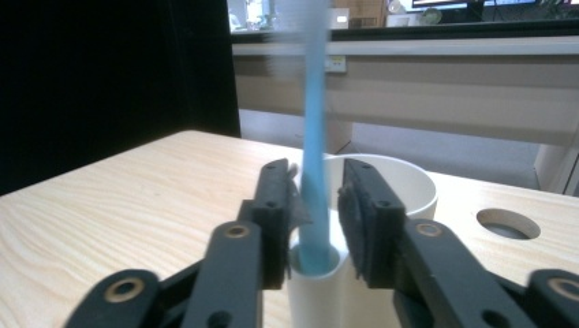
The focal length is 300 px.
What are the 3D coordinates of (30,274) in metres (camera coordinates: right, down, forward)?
(-0.220, 0.094, 0.251)

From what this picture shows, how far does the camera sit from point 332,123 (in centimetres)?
144.0

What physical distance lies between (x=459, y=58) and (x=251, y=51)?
2.839 feet

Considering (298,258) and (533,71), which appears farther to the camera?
(533,71)

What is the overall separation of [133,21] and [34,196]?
995 millimetres

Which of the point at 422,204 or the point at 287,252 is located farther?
the point at 422,204

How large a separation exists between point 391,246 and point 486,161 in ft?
5.78

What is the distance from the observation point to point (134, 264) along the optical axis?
25.5 cm

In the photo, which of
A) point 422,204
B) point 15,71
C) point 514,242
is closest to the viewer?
point 422,204

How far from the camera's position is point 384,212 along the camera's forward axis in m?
0.07

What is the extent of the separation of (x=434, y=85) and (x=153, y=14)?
114.8 cm

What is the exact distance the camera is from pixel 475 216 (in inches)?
11.26

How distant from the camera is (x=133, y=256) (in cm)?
26.4

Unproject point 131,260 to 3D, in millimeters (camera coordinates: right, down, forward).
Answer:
(-138, 85, 259)

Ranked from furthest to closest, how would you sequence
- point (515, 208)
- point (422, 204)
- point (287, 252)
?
point (515, 208)
point (422, 204)
point (287, 252)

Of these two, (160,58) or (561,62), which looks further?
(160,58)

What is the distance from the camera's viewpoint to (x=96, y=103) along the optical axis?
1083mm

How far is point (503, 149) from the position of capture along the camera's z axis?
5.173ft

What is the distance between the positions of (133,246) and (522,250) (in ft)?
1.11

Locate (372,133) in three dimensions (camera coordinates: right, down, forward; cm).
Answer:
(45.7, -16.7, 163.3)

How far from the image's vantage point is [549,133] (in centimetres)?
102.6

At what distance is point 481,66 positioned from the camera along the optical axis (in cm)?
104.0

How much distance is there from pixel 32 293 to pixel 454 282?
0.30 m
